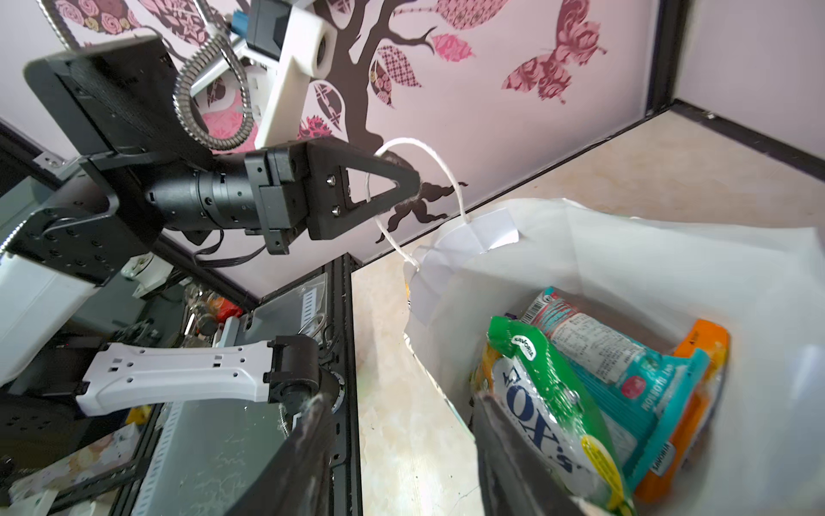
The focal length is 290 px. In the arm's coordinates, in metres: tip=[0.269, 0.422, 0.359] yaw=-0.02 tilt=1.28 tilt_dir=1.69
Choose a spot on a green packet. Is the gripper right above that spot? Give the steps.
Green packet: pixel (557, 414)
Spot straight below the gripper: (526, 509)
Gap right in the image ≈ 0.052 m
Gap up in the image ≈ 0.027 m
Image right, in the arm's axes = (cos(yaw), sin(yaw)) = (cos(-0.02), sin(-0.02)) = (1.000, -0.020)
Image up, in the arm's axes = (-sin(yaw), cos(yaw)) = (0.020, 1.000)
Move = gap right × image right + gap up × image up = 0.052 × (1.000, -0.020) + 0.027 × (0.020, 1.000) = (0.053, 0.026) m
Goal = tip + move = (0.269, 0.422) + (0.053, 0.026) = (0.322, 0.448) m
Length of the move = √(0.053² + 0.026²) = 0.059 m
Lined up (within 0.02 m)? 0.059 ≥ 0.02, so no
